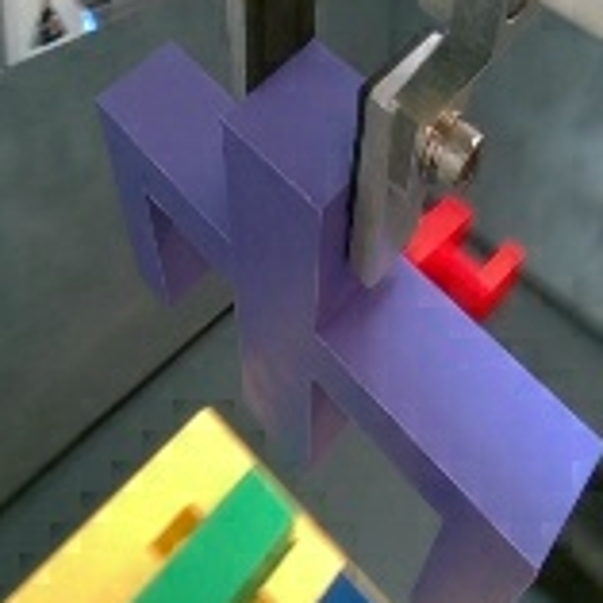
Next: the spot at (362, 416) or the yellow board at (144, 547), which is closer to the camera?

the spot at (362, 416)

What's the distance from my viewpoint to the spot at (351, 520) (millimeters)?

around 452 mm

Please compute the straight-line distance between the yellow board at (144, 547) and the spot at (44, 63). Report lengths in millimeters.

around 281 mm

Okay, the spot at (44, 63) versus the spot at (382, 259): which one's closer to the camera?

the spot at (382, 259)

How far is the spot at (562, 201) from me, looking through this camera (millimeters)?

around 619 mm

